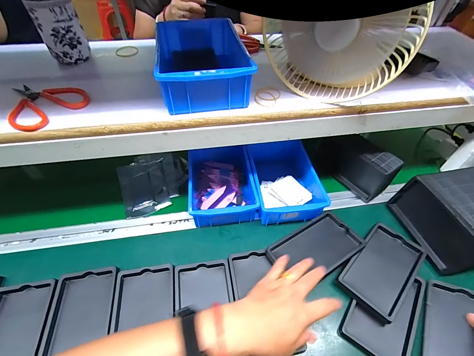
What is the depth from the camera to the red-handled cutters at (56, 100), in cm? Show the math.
Edge pixels: (12, 89), (87, 93)
True size across the view ≈ 11.0 cm
Apparent size = sqrt((87 - 12)^2 + (93 - 89)^2) = 75 px
Focal length ≈ 240 px
Depth = focal length * true size / apparent size = 240 * 11.0 / 75 = 35.2 cm
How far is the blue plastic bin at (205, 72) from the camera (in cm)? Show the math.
Edge pixels: (154, 66), (257, 67)
True size across the view ≈ 16.5 cm
Apparent size = sqrt((257 - 154)^2 + (67 - 66)^2) = 103 px
Depth = focal length * true size / apparent size = 240 * 16.5 / 103 = 38.4 cm
